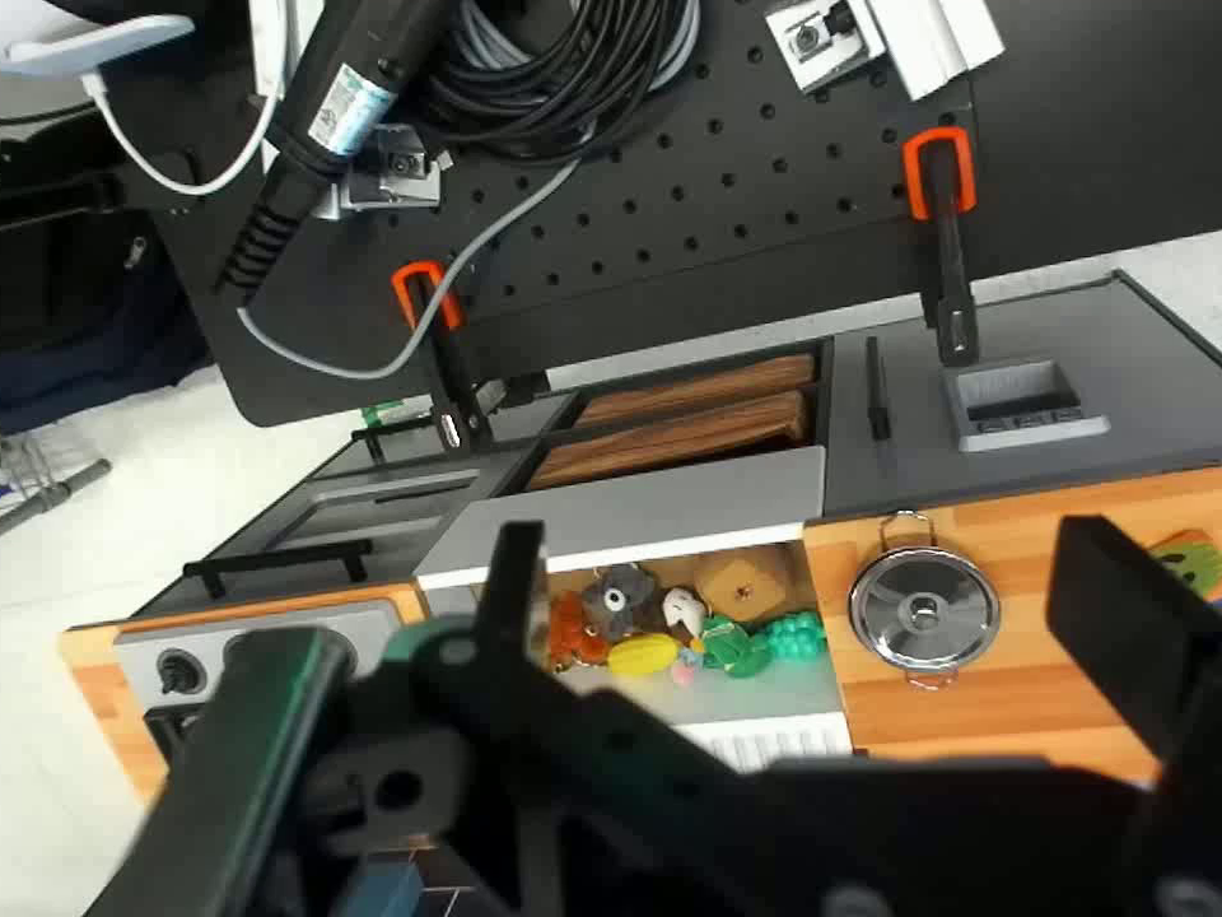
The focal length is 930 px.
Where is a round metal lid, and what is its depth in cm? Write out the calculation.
Position in the image: (922, 594)
Endpoints: (849, 609), (999, 609)
Apparent span = 999 - 849 = 150 px
Physical span ~ 10.2 cm
Depth = focal length * physical span / apparent span = 930 * 10.2 / 150 = 63.2 cm
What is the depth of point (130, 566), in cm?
193.9
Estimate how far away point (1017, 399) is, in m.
0.833
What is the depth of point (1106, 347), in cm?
90.8
